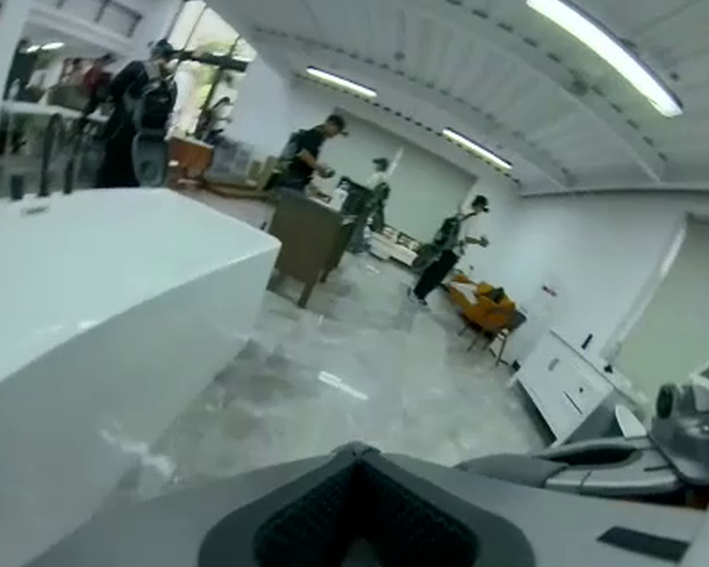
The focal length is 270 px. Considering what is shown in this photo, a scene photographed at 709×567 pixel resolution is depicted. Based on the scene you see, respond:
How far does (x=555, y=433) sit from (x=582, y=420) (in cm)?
25.6

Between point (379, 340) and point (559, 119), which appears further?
point (559, 119)

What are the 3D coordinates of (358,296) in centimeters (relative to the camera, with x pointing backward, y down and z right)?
(-277.7, 13.6, 3.7)

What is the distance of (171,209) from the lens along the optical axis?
1.002 metres

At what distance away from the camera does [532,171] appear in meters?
4.133

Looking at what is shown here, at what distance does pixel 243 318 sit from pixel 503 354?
3.337m

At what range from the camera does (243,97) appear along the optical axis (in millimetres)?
4916

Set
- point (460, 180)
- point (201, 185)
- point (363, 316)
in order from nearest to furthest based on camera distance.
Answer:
point (363, 316) → point (201, 185) → point (460, 180)

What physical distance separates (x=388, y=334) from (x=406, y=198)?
361.4 cm

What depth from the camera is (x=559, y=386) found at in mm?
1892

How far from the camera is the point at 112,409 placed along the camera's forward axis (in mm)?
424

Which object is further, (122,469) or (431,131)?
(431,131)

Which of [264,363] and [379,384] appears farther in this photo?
[379,384]

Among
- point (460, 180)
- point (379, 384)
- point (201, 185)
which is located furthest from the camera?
point (460, 180)

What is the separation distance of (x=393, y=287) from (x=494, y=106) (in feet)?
9.377

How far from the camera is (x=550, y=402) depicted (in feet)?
6.203

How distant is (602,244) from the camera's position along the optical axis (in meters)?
2.631

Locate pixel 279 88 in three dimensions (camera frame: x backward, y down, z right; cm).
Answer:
(-480.5, -390.7, -147.0)

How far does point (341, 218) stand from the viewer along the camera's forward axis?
1769 millimetres

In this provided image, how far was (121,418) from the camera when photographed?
18.12 inches

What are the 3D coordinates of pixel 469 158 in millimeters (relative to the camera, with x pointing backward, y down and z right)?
(-4775, -2399, 2145)

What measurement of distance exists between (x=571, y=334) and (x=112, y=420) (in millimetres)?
3652

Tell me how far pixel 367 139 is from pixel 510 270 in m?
3.529
